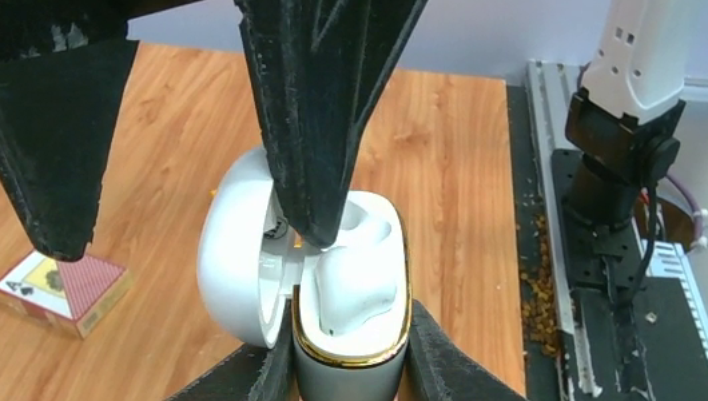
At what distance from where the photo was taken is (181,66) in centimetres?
78.4

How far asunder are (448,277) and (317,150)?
43.2 centimetres

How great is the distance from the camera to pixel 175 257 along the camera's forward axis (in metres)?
0.530

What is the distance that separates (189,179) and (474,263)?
30.8 cm

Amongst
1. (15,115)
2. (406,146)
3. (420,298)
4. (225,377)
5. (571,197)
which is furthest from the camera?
(406,146)

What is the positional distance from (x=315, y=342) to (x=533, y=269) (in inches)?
19.08

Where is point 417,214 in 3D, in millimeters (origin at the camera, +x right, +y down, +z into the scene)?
(64, 15, 584)

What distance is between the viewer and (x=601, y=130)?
490mm

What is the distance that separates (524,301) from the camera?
523mm

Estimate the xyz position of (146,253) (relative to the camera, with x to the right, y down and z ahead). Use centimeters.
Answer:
(-19.2, 4.9, 53.3)

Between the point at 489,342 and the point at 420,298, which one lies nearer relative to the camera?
the point at 489,342

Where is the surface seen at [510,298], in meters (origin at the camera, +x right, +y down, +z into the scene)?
(0.139, 0.087, 0.507)

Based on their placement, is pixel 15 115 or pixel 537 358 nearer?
pixel 15 115

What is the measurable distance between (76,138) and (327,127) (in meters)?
0.077

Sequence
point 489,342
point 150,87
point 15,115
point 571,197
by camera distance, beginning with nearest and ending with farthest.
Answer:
point 15,115, point 489,342, point 571,197, point 150,87

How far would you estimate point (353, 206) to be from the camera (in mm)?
123

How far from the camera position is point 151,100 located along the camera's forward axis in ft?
2.370

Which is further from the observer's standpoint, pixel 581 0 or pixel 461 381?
pixel 581 0

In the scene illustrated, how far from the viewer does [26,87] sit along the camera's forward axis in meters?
0.138

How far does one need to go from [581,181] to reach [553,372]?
0.624 feet

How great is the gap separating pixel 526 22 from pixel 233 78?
1.307ft

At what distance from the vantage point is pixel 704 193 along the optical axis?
0.621 meters

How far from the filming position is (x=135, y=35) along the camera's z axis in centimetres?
88.2
